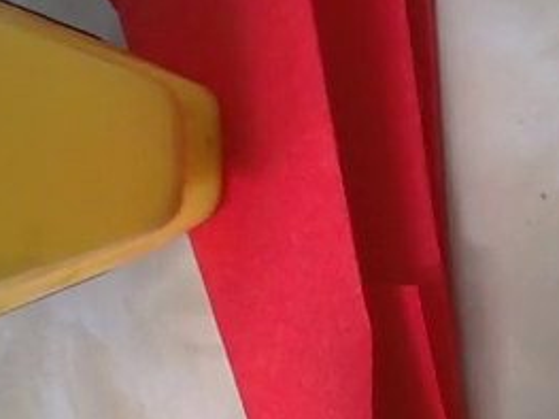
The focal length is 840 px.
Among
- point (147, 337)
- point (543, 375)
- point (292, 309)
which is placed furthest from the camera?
point (147, 337)

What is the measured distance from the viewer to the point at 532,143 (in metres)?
0.076

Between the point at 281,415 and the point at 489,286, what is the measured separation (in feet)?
0.116

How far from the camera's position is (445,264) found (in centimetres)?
8.3

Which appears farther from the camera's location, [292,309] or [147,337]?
[147,337]

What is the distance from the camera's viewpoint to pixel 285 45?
9.4 cm

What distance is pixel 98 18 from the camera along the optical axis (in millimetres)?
145

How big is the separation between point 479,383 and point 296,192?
30 millimetres

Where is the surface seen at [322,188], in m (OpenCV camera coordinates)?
(0.005, -0.002, 0.091)

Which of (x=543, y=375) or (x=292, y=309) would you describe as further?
(x=292, y=309)

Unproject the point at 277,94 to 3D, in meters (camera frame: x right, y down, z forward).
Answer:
(0.000, -0.013, 0.096)

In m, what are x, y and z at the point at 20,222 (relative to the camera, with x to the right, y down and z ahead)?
(-0.021, 0.001, 0.070)

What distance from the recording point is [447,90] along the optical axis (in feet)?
0.277

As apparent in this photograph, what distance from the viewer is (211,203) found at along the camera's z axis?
0.097 metres

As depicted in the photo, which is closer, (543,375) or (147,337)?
(543,375)

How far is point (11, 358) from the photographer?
7.21 inches

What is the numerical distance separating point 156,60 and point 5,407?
0.345ft

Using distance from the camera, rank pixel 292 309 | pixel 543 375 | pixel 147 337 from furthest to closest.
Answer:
1. pixel 147 337
2. pixel 292 309
3. pixel 543 375

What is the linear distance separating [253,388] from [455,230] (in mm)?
38

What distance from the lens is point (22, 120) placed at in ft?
0.232

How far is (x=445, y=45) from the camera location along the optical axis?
0.278ft

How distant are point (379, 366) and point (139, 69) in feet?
0.126
